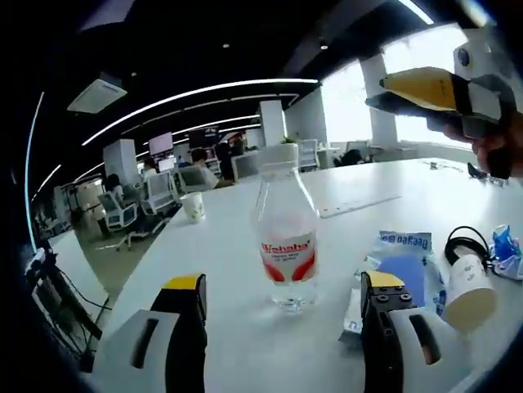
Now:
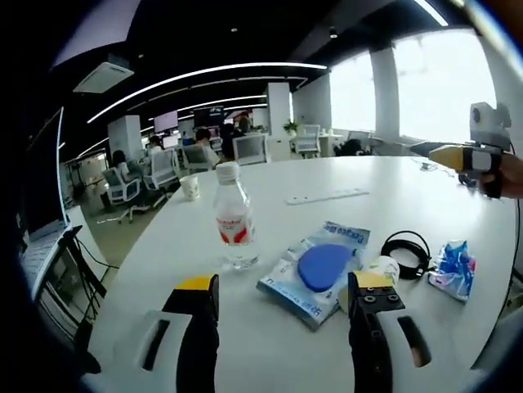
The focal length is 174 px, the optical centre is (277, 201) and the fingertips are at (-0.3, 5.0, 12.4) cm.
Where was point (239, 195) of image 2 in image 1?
[303, 197]
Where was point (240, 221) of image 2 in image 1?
[308, 244]
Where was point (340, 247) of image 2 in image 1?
[409, 258]
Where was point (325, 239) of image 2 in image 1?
[388, 252]
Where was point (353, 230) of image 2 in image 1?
[414, 236]
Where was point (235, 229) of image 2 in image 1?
[298, 259]
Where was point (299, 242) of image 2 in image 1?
[363, 262]
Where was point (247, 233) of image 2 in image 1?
[314, 263]
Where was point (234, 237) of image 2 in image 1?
[293, 273]
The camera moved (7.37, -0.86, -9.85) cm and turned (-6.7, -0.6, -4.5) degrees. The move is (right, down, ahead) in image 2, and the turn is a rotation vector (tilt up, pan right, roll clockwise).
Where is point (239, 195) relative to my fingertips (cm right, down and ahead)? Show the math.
In image 1: (303, 197)
Lens distortion: small
With the camera's turn undone = (303, 197) rotated by (6.7, 0.6, 4.5) degrees = (306, 179)
Disparity in x = 306 - 239 = 67 px
Pixels from centre = 306 - 277 = 29 px
Depth = (focal length * move right - pixels from centre * move ahead) / disparity = (174 * 7.37 - 29 * (-9.85)) / 67 = (1282.38 - (-285.65)) / 67 = 1568.03 / 67 = 23.4 cm
Right of the camera = (x - centre x) * depth / focal length = (239 - 277) * 23.4 / 174 = -5.1 cm
Down from the camera = (y - centre y) * depth / focal length = (195 - 201) * 23.4 / 174 = -0.8 cm
Offset = (right, down, depth) - fingertips = (-5.1, -0.8, 23.4) - (-0.3, 5.0, 12.4) = (-4.8, -5.8, 11.0) cm
Would the fingertips close on that exact spot? no
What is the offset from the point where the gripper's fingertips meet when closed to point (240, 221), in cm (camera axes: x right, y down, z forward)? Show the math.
In image 1: (308, 244)
Lens distortion: small
With the camera's turn undone = (308, 244) rotated by (6.7, 0.6, 4.5) degrees = (307, 225)
Disparity in x = 307 - 240 = 67 px
Pixels from centre = 307 - 277 = 30 px
Depth = (focal length * move right - pixels from centre * move ahead) / disparity = (174 * 7.37 - 30 * (-9.85)) / 67 = (1282.38 - (-295.5)) / 67 = 1577.88 / 67 = 23.6 cm
Right of the camera ~ -5.2 cm
Down from the camera ~ 2.7 cm
Offset = (right, down, depth) - fingertips = (-5.2, 2.7, 23.6) - (-0.3, 5.0, 12.4) = (-4.9, -2.3, 11.2) cm
Would the fingertips close on that exact spot? no
